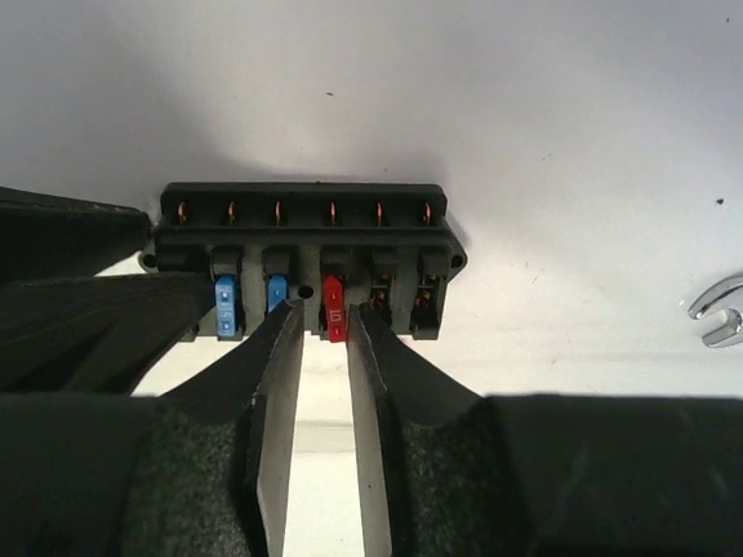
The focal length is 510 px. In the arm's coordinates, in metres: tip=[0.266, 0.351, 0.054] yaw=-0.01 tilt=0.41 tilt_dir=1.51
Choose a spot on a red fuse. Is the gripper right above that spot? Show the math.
Red fuse: pixel (334, 292)
Where the gripper would land: (315, 289)
Error right in the picture ≈ 0.006 m
Error up in the picture ≈ 0.002 m
Picture right, in the arm's axes = (cos(yaw), sin(yaw)) = (cos(-0.01), sin(-0.01)) = (1.000, -0.010)
Picture up, in the arm's axes = (-sin(yaw), cos(yaw)) = (0.010, 1.000)
Move = error right × picture right + error up × picture up = 0.006 × (1.000, -0.010) + 0.002 × (0.010, 1.000) = (0.006, 0.002) m
New position = tip + move = (0.266, 0.351) + (0.006, 0.002) = (0.272, 0.353) m
Length of the move = √(0.006² + 0.002²) = 0.006 m
Lined up (within 0.02 m)? 0.006 < 0.02, so yes
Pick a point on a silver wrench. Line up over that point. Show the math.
Silver wrench: pixel (724, 295)
Where the gripper would land: (315, 289)
Error right in the picture ≈ 0.162 m
Error up in the picture ≈ -0.023 m
Picture right, in the arm's axes = (cos(yaw), sin(yaw)) = (cos(-0.01), sin(-0.01)) = (1.000, -0.010)
Picture up, in the arm's axes = (-sin(yaw), cos(yaw)) = (0.010, 1.000)
Move = error right × picture right + error up × picture up = 0.162 × (1.000, -0.010) + (-0.023) × (0.010, 1.000) = (0.162, -0.025) m
New position = tip + move = (0.266, 0.351) + (0.162, -0.025) = (0.428, 0.326) m
Length of the move = √(0.162² + (-0.025)²) = 0.164 m
Lined up before the move (within 0.02 m)? 0.164 ≥ 0.02, so no
